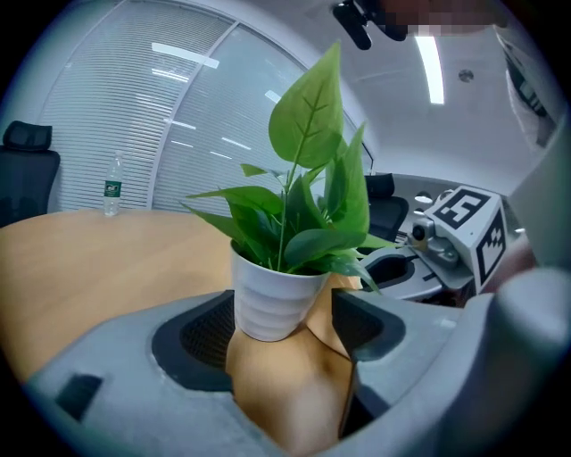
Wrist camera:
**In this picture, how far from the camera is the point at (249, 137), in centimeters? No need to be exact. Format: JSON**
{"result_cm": 85}

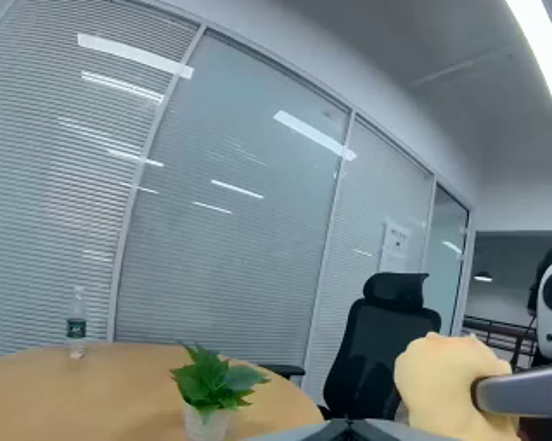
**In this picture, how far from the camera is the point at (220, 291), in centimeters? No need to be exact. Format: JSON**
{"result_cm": 134}

